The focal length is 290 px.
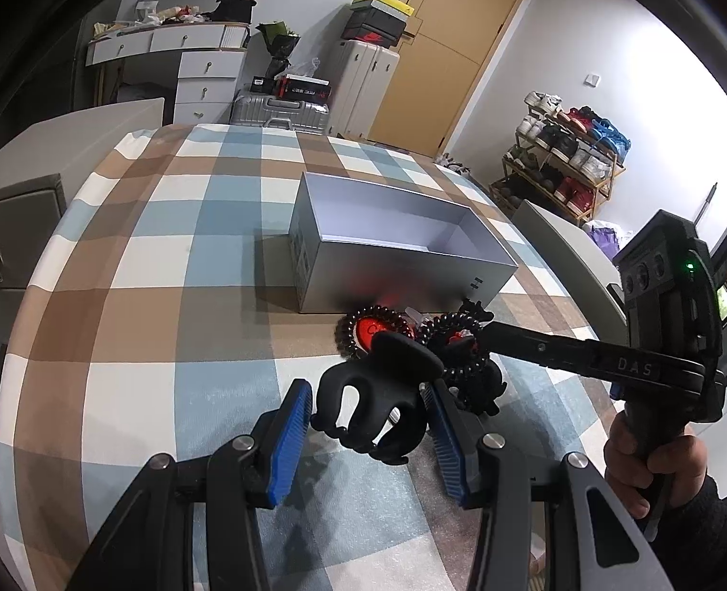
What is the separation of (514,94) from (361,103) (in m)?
1.266

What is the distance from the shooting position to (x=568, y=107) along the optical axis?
49.60 inches

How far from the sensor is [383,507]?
12.9 cm

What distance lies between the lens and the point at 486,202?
55.6 centimetres

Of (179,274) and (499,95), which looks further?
(499,95)

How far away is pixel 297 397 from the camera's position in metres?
0.099

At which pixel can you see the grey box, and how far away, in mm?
(396,258), 189 mm

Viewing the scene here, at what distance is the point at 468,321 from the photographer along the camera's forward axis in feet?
0.690

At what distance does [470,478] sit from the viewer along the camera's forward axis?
0.206 feet

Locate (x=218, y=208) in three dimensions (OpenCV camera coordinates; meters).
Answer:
(-0.144, -0.088, 0.259)

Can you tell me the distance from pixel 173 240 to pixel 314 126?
133.0 cm

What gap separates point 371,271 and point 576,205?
1523 millimetres

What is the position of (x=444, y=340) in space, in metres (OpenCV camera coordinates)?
(0.058, 0.032, 0.206)

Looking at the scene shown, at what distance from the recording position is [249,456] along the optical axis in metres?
0.067

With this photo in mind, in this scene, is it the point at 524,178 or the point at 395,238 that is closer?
the point at 395,238

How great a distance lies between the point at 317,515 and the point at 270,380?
3.23 inches

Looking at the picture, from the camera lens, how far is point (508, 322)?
28.7cm
